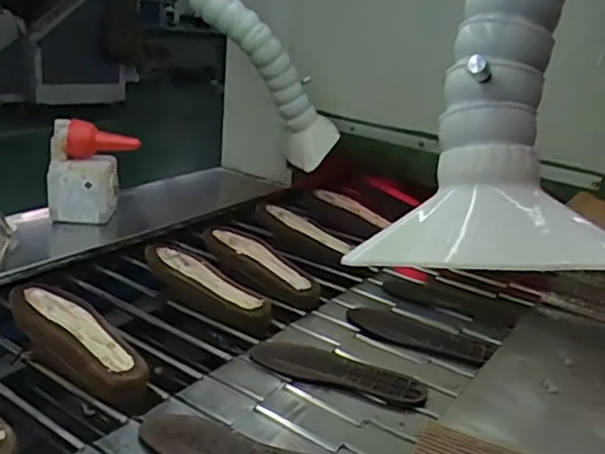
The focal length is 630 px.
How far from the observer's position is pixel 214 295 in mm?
1016

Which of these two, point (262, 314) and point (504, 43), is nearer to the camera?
point (504, 43)

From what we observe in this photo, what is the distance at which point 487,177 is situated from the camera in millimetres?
449

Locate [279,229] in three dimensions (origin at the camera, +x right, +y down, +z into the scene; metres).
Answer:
(-0.048, 0.005, 1.322)

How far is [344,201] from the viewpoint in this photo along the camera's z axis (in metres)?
1.456

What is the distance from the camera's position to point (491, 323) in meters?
1.099

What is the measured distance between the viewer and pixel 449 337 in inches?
40.13

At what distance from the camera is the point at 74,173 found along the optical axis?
1218mm

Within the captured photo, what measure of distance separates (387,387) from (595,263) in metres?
0.526

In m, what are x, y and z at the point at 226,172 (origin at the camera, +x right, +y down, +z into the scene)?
(-0.217, -0.155, 1.779)

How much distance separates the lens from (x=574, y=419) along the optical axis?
786 mm

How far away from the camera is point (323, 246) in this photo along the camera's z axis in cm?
127.4

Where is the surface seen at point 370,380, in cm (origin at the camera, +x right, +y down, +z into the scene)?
(9.6, 21.7, 88.2)

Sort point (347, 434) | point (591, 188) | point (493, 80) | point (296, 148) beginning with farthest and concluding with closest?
point (296, 148), point (591, 188), point (347, 434), point (493, 80)

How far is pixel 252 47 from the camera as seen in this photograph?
1262 mm

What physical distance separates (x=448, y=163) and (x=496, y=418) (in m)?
0.434

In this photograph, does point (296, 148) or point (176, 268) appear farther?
point (296, 148)

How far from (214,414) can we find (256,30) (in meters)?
0.759

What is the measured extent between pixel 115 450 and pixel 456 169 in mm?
509

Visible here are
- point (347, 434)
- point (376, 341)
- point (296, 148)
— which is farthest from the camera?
point (296, 148)

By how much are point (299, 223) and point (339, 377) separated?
1.552 ft

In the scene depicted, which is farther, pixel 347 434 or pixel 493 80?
pixel 347 434

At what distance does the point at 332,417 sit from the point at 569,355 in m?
0.387
